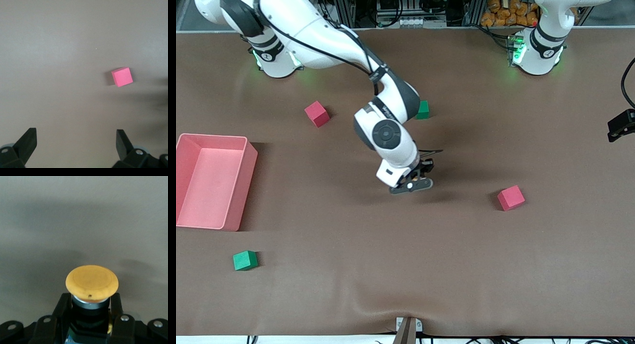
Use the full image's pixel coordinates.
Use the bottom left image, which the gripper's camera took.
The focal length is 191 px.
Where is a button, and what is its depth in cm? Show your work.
Location: (92, 282)
Endpoints: (65, 284), (118, 284)
Size in pixels = 118 - 65 = 53 px
True size ~ 3.9 cm
Distance = focal length * true size / size in pixels = 191 * 3.9 / 53 = 14.1 cm
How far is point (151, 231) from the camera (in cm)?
19.7
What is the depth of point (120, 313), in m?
0.126
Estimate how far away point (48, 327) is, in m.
0.109
